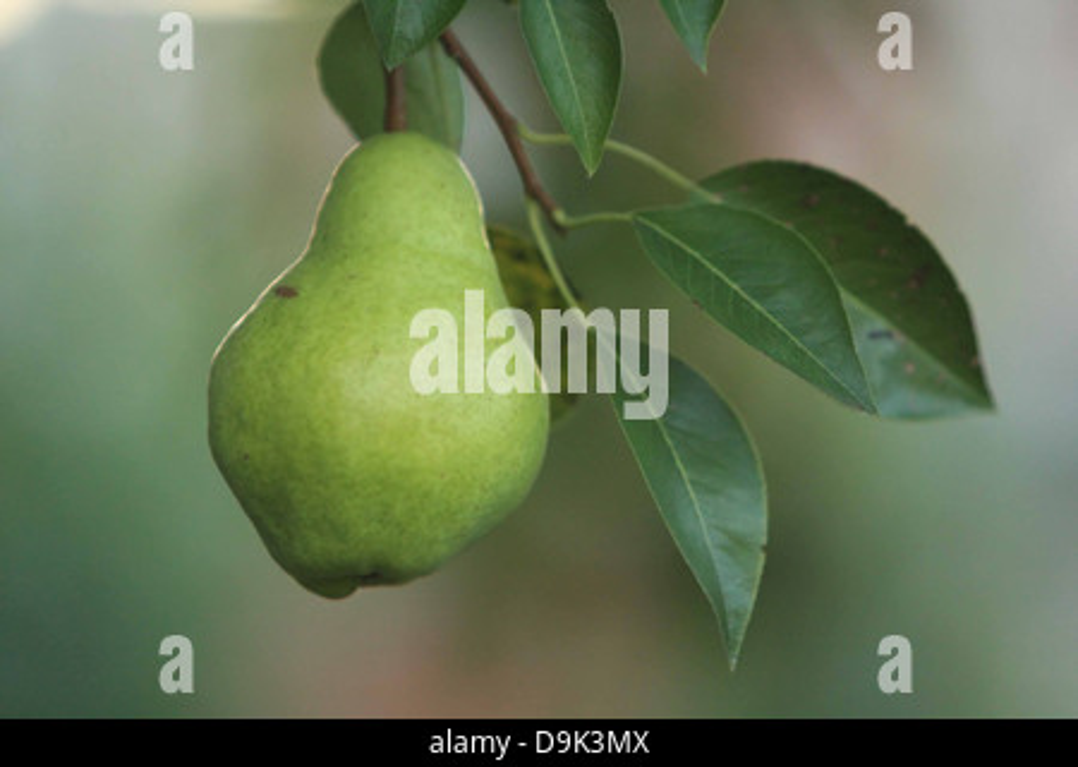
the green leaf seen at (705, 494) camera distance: 41.6 cm.
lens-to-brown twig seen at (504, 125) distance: 43.4 cm.
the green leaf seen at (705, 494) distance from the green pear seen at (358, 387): 8.3 cm.
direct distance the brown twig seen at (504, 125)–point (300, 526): 10.4 cm.
